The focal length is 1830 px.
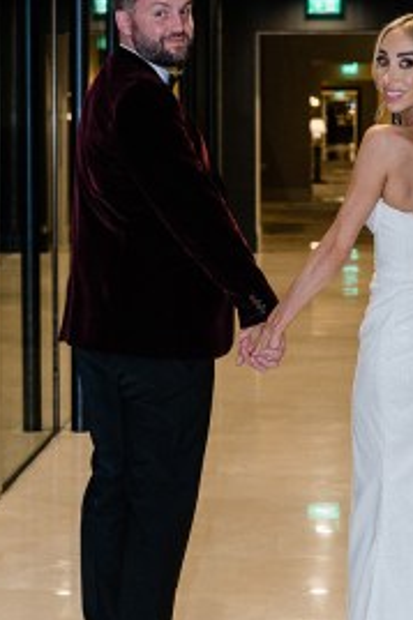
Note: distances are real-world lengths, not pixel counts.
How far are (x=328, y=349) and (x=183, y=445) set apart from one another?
7834 millimetres

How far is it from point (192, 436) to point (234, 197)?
60.5 feet

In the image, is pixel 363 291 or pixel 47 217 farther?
pixel 363 291

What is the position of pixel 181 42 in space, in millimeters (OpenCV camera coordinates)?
(-65, -681, 4642)

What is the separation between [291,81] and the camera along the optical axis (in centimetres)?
3241

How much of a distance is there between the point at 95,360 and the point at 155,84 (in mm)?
721

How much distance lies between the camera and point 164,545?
185 inches

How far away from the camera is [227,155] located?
2283 centimetres

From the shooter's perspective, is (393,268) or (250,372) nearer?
(393,268)

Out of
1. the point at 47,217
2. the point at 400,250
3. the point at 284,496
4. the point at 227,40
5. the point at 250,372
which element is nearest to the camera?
the point at 400,250

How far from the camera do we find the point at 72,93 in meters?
9.39

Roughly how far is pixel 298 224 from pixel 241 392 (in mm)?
16023

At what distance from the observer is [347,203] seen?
4.37 m

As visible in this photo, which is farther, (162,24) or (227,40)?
(227,40)

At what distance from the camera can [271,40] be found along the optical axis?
3483 centimetres

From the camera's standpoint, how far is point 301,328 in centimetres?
1359

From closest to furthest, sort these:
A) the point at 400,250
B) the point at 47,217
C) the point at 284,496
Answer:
1. the point at 400,250
2. the point at 284,496
3. the point at 47,217

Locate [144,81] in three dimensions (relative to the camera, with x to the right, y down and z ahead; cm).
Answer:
(-16, -57, 456)

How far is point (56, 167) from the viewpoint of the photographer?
9.32 m

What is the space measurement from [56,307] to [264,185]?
79.9 feet

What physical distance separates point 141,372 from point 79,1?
5123 millimetres

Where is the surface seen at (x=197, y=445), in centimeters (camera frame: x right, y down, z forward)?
(-2, 34, 468)

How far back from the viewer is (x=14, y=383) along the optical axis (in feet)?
27.3
